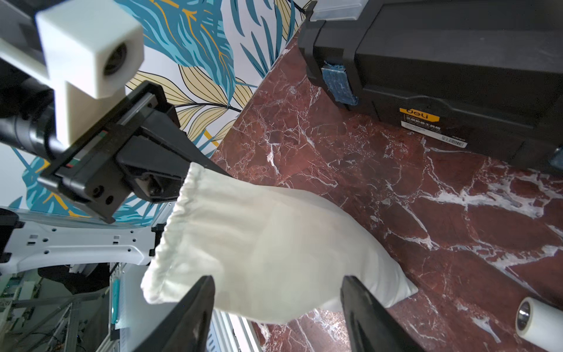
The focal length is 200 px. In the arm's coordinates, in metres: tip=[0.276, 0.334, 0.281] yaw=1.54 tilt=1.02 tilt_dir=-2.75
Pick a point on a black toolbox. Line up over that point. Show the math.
Black toolbox: pixel (452, 69)
Going straight down, the gripper lands at: (376, 275)
Gap right in the picture ≈ 0.121 m
Gap up in the picture ≈ 0.162 m
Picture right, in the arm's axes = (cos(yaw), sin(yaw)) = (cos(1.54), sin(1.54)) = (0.031, 1.000)
Picture up, in the arm's axes = (-sin(yaw), cos(yaw)) = (-1.000, 0.031)
Move = gap right · picture right + gap up · picture up = 0.121 · (0.031, 1.000) + 0.162 · (-1.000, 0.031) = (-0.158, 0.126) m
New position = tip + move = (0.276, 0.334) + (-0.158, 0.126) = (0.118, 0.460) m
Distance to move = √((-0.158)² + 0.126²) = 0.202 m
Lined up already (within 0.02 m)? 0.202 ≥ 0.02, so no
